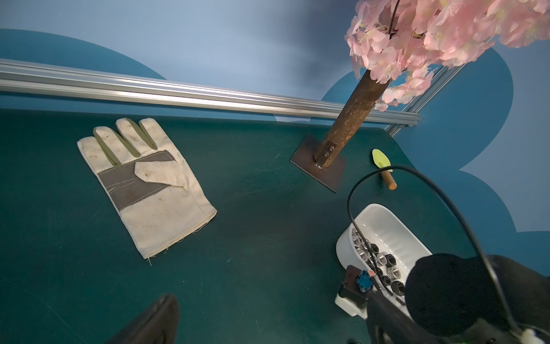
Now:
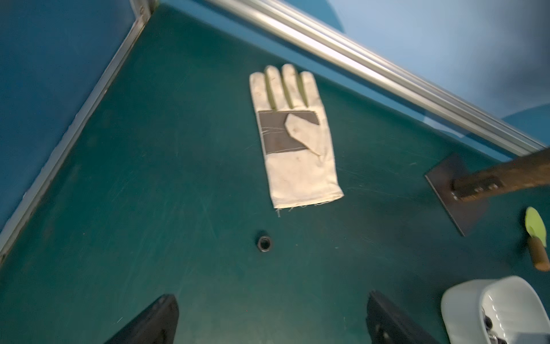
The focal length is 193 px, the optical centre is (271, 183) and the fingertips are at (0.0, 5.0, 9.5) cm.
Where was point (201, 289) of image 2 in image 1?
out of view
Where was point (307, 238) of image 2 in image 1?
[193, 269]
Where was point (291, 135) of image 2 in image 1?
[146, 181]
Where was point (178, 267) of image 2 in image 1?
out of view
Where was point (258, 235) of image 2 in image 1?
[134, 296]
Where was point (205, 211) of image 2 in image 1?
[50, 309]
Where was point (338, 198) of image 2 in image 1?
[214, 215]
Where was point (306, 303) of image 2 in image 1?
[211, 333]
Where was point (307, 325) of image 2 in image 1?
out of view
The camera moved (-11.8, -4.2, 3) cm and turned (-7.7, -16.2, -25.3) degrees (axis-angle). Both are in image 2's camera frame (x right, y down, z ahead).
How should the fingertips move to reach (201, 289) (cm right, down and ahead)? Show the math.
Match in image 1: out of view, so can't triangulate
Estimated depth ~ 23.8 cm
Right of the camera ~ -8.7 cm
Down from the camera ~ 12.3 cm
From the fingertips = (right, down, depth) - fingertips = (-8.7, 12.3, 23.8) - (0.0, 5.0, 9.5) = (-8.7, 7.3, 14.3) cm
Would the fingertips close on that exact spot? no
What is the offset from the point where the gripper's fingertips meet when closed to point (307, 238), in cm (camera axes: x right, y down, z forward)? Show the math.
Match in image 1: (193, 269)
Lens distortion: small
Without the rotation = (193, 269) rotated by (7.7, 16.2, 25.3) degrees = (232, 209)
Shift in x = 232 - 307 = -75 px
Pixels from centre = 232 - 271 = -39 px
Depth = (focal length * move right - pixels from centre * move ahead) / shift = (193 * (-11.8) - (-39) * 3) / (-75) = (-2277.4 - (-117)) / (-75) = -2160.4 / (-75) = 28.8 cm
Right of the camera ~ 5.3 cm
Down from the camera ~ 7.7 cm
From the fingertips = (right, down, depth) - fingertips = (5.3, 7.7, 28.8) - (0.0, 5.0, 9.5) = (5.3, 2.7, 19.3) cm
Would the fingertips close on that exact spot? no
